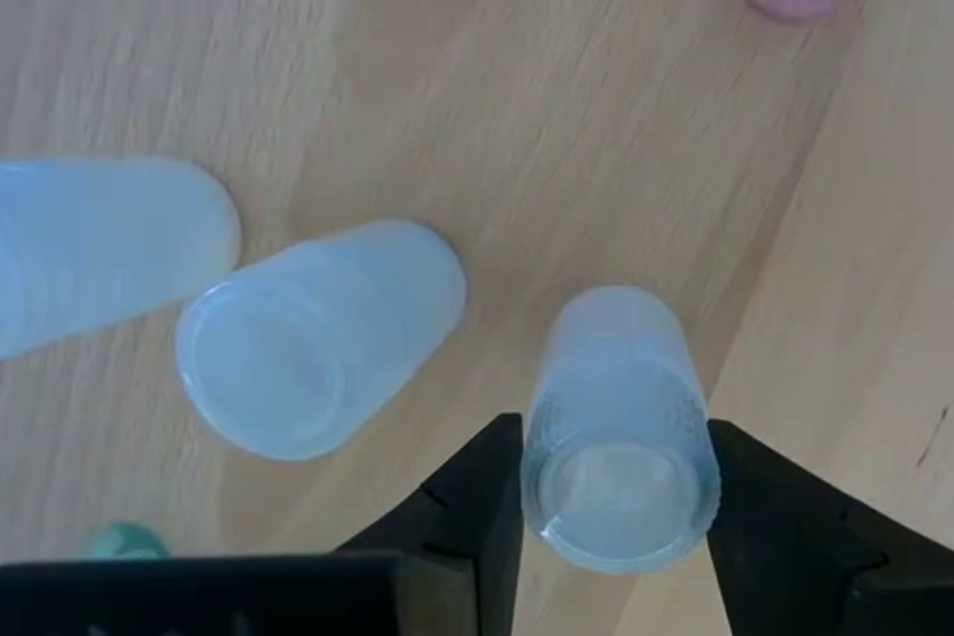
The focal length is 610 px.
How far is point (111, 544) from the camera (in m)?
0.176
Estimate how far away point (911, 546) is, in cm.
6.2
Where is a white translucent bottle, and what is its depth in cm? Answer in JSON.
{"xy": [96, 236], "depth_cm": 11.1}
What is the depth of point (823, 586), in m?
0.061
